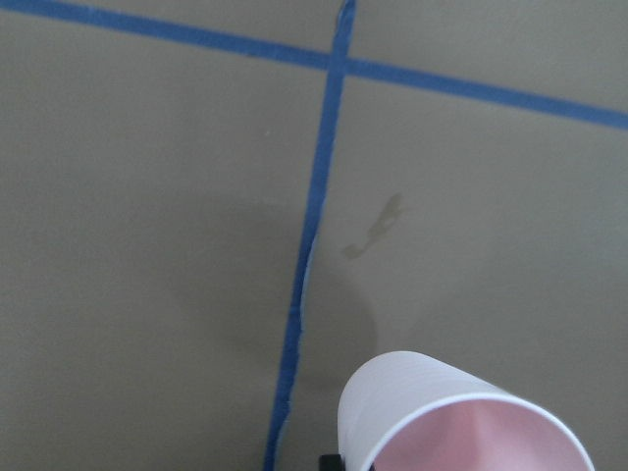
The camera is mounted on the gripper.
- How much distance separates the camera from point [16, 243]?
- approx. 23.5 centimetres
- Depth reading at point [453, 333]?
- approx. 25.9 centimetres
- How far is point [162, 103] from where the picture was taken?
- approx. 24.3 centimetres
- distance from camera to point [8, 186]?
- approx. 23.4 centimetres
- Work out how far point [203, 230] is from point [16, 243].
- approx. 9.5 centimetres
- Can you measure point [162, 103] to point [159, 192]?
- approx. 4.8 centimetres
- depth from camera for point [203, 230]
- approx. 24.5 centimetres
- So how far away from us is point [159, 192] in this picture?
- approx. 24.2 centimetres
